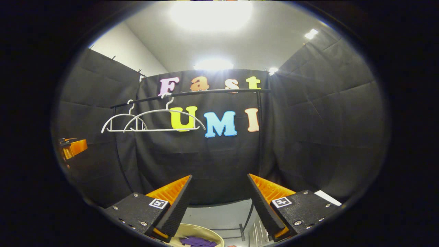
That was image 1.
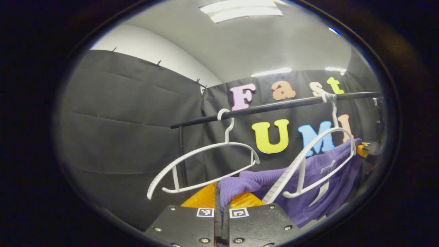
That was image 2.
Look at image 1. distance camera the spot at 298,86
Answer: About 702 mm.
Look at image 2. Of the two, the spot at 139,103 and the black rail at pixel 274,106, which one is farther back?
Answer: The spot at 139,103.
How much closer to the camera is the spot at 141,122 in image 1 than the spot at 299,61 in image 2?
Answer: 446 mm.
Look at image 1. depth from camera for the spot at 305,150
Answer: About 603 mm.
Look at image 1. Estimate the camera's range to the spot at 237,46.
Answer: About 1764 mm.
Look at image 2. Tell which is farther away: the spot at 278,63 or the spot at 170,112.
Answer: The spot at 278,63.
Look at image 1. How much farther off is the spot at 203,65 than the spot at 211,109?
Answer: About 1284 mm.
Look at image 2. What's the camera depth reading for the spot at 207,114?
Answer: About 1213 mm.
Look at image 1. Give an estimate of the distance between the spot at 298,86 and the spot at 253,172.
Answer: About 1090 mm.
